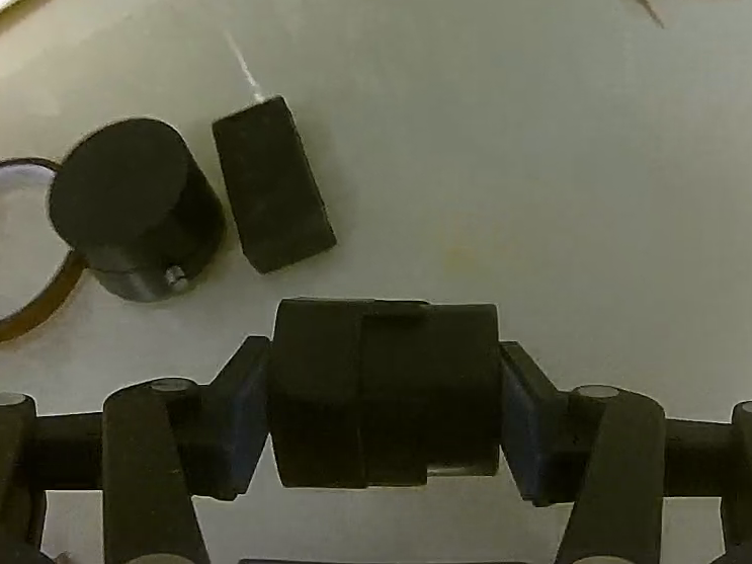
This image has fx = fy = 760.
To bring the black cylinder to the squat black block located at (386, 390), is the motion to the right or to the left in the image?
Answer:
right
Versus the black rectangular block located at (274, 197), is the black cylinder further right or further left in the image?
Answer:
left
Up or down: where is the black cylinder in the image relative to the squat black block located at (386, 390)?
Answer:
up
